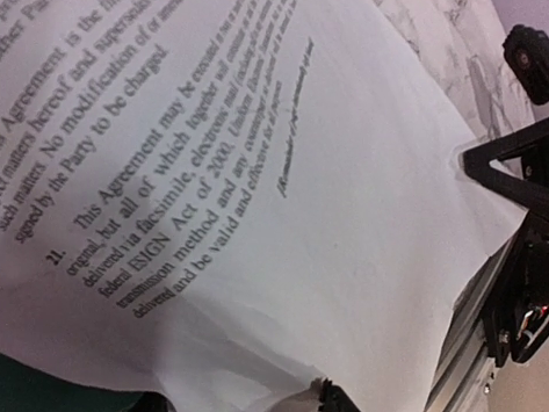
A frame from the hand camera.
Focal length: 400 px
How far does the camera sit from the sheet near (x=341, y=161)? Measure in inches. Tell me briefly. The estimated depth of the sheet near (x=341, y=161) from the camera is 6.1 in.
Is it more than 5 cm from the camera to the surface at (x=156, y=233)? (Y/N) Y
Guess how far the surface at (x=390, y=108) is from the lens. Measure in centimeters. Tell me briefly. Along the camera's viewing axis, the surface at (x=390, y=108) is 18.4 cm out.
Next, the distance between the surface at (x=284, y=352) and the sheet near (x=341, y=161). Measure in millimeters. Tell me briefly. The surface at (x=284, y=352) and the sheet near (x=341, y=161) sit about 76 mm from each other.
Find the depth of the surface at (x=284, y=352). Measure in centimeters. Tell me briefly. The surface at (x=284, y=352) appears at a camera distance of 12.6 cm.
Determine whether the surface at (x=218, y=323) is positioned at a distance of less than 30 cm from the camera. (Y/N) Y
